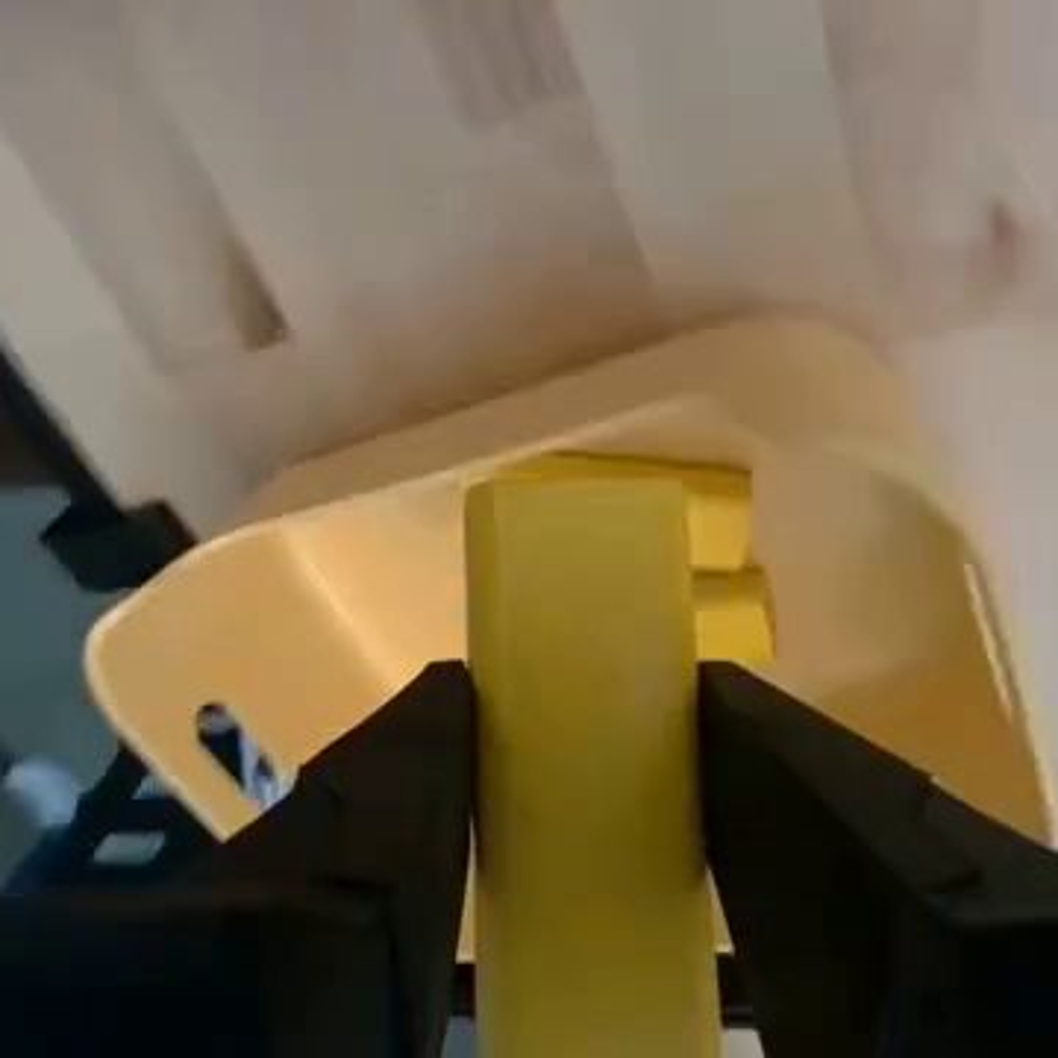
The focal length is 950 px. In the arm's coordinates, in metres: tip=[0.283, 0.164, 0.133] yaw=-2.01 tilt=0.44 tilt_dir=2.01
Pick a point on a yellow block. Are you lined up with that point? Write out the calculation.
Yellow block: pixel (577, 636)
Going straight down, the gripper lands at: (592, 695)
Error right in the image ≈ -0.001 m
Error up in the image ≈ 0.013 m
Image right, in the arm's axes = (cos(yaw), sin(yaw)) = (cos(-2.01), sin(-2.01)) = (-0.425, -0.905)
Image up, in the arm's axes = (-sin(yaw), cos(yaw)) = (0.905, -0.425)
Move = error right * image right + error up * image up = -0.001 * (-0.425, -0.905) + 0.013 * (0.905, -0.425) = (0.012, -0.005) m
Goal = tip + move = (0.283, 0.164) + (0.012, -0.005) = (0.295, 0.159) m
Distance to move = sqrt(0.012^2 + (-0.005)^2) = 0.013 m
Lined up (within 0.02 m)? 0.013 < 0.02, so yes
